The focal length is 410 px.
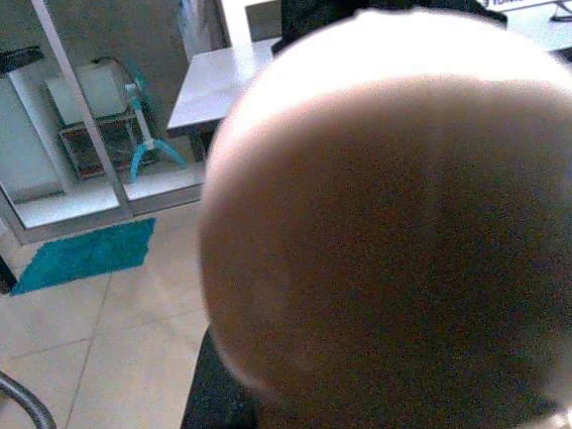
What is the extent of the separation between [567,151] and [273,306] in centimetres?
5.7

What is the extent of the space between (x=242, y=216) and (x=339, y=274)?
20mm

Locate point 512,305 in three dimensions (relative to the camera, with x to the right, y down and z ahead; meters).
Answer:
(0.038, 0.015, 0.068)

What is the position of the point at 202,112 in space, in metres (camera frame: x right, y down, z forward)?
(-0.127, -0.154, 0.611)

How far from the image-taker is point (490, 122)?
64mm

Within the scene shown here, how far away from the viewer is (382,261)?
0.067m

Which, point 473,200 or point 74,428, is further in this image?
point 74,428

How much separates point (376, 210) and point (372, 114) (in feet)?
0.051

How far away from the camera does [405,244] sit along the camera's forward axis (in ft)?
0.217

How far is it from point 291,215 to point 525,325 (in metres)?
0.045

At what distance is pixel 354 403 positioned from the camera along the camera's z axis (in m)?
0.077

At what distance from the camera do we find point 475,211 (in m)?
0.064

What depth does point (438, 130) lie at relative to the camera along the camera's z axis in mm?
64

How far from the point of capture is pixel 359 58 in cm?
7.2

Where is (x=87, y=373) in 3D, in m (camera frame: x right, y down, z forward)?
(-0.522, 0.418, 1.059)

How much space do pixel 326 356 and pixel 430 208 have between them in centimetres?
3.2

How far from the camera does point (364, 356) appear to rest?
0.238 ft

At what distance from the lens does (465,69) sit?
6.7 centimetres

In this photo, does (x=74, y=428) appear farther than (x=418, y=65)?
Yes

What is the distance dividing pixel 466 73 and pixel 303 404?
6.7 centimetres

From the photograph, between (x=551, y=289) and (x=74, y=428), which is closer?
(x=551, y=289)
